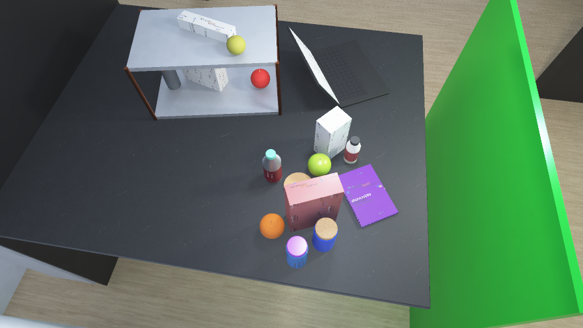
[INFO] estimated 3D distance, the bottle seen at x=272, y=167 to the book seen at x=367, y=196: 1.1 feet.
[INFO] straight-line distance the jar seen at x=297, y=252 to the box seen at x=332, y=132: 1.2 feet.
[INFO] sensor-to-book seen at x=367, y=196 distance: 3.7 feet.
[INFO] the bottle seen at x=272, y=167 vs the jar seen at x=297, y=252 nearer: The jar.
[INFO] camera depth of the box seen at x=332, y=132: 3.5 feet.
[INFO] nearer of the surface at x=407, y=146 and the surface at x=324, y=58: The surface at x=407, y=146.
